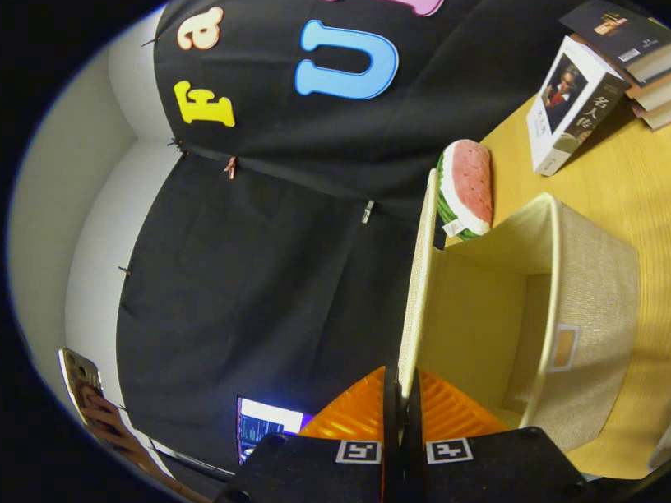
How far away from the viewer does point (594, 277) sit? Give it in inches. Tell me briefly. -> Point (594, 277) appears at a camera distance of 4.9 inches.
Give the depth of point (519, 342) relative to the camera. Give it in inches. Tell me briefly. -> The camera sees point (519, 342) at a depth of 11.5 inches.
How far does point (274, 294) lie from the point of view of this shot? Give it in inches. Tell me briefly. -> The distance between the lens and point (274, 294) is 42.3 inches.
At what distance from the camera does point (386, 172) appear? Give it in inches. Tell me briefly. -> The depth of point (386, 172) is 38.5 inches.
From the camera's point of view, is point (433, 156) or point (591, 246) farther away? Tell me briefly. -> Of point (591, 246) and point (433, 156), the one with the larger depth is point (433, 156).
Depth to point (238, 196), please. Give it in inches. Tell me briefly. -> Looking through the camera, point (238, 196) is about 46.2 inches away.
